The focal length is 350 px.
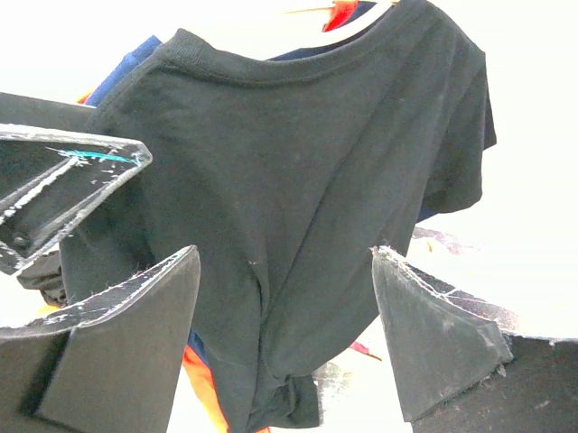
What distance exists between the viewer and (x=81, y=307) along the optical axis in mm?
86

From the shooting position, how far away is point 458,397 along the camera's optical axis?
75mm

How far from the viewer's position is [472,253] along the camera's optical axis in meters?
0.654

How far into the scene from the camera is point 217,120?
0.257m

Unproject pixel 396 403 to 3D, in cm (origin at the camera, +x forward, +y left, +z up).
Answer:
(51.4, -15.8, -27.4)

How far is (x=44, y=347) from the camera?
0.054 m

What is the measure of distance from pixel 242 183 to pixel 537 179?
20.37 inches

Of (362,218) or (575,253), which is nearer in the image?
(362,218)

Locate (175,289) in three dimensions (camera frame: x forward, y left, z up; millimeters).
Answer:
(116, 37, -24)

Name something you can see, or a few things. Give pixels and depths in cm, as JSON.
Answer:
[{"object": "cloth", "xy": [284, 335], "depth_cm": 42.1}]

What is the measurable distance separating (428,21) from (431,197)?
25.6 centimetres

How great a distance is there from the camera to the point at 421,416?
0.314 ft

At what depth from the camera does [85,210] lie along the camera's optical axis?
0.182m

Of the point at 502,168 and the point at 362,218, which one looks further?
the point at 502,168

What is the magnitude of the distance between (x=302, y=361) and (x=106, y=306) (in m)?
0.388

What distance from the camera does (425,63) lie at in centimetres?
32.7

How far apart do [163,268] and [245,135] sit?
6.95 inches

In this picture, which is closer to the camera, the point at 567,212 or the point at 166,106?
the point at 166,106
